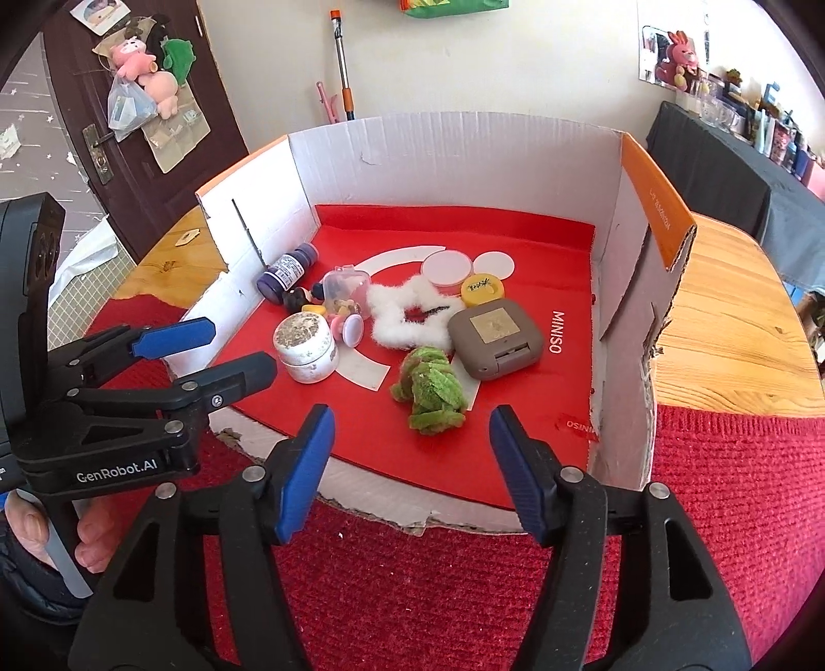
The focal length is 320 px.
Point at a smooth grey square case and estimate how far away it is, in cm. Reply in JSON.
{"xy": [494, 338], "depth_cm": 17.0}
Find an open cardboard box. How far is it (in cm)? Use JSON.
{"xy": [464, 155], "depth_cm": 20.8}
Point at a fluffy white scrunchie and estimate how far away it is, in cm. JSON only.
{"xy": [407, 317], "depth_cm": 20.7}
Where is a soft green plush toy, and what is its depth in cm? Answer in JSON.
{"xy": [431, 390], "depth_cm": 14.6}
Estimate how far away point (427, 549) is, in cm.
12.6
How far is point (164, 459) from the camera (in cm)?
7.8
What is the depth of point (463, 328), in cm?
18.2
